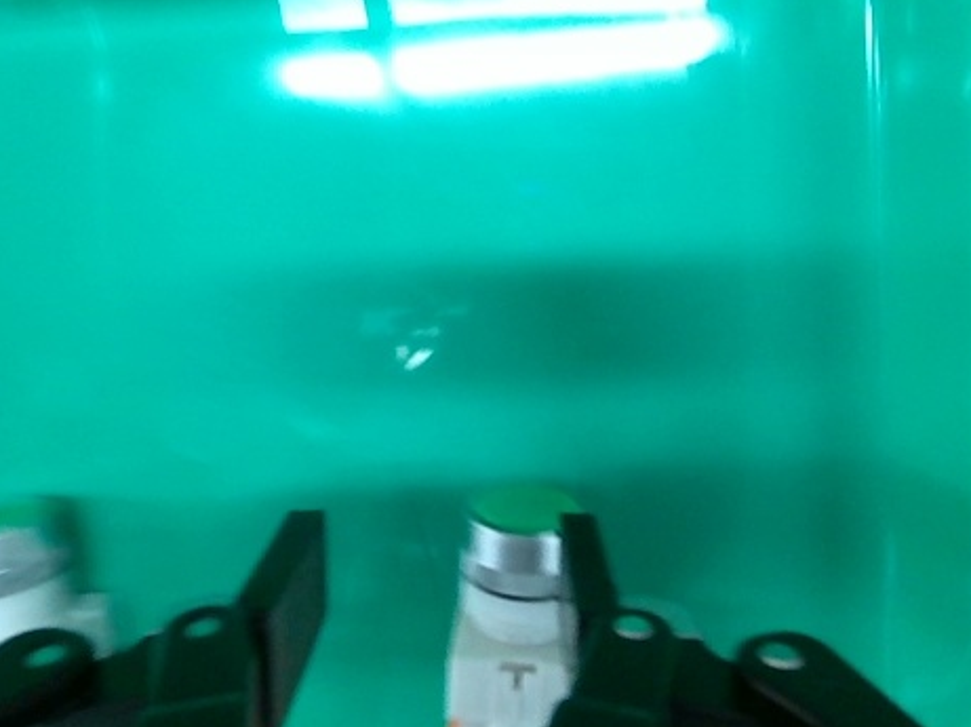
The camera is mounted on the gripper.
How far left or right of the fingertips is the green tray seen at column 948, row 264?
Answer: right 0.111 m
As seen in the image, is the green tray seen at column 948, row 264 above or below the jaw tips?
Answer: above
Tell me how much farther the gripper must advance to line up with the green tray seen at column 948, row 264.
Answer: 0.019 m
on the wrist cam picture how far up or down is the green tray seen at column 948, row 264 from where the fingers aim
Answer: up 0.057 m
